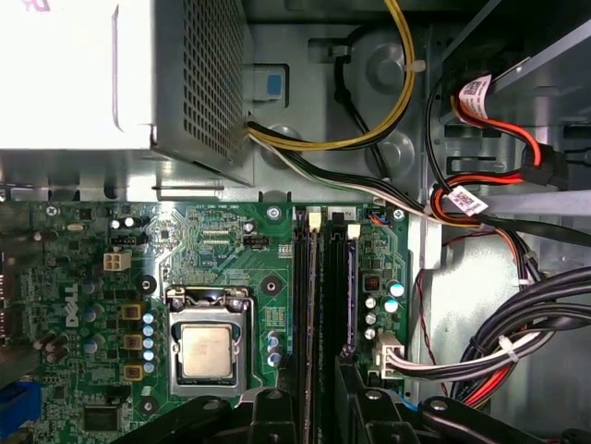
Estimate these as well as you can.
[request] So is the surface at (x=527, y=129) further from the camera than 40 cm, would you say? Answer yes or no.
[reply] No
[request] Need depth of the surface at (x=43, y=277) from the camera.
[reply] 21.9 cm
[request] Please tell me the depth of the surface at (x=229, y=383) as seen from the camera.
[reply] 21.5 cm
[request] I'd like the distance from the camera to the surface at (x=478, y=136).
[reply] 21.6 cm
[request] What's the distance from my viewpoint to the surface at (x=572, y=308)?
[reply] 14.9 cm
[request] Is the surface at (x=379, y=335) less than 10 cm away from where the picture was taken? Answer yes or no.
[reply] No
